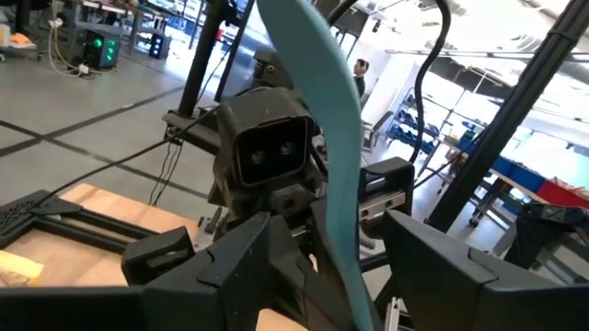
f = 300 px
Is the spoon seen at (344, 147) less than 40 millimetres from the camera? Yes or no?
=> no
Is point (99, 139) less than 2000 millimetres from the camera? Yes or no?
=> no
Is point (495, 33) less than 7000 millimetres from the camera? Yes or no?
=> yes
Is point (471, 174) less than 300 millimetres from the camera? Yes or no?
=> no
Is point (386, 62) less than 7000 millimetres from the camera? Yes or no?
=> yes
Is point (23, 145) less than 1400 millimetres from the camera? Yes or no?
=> no
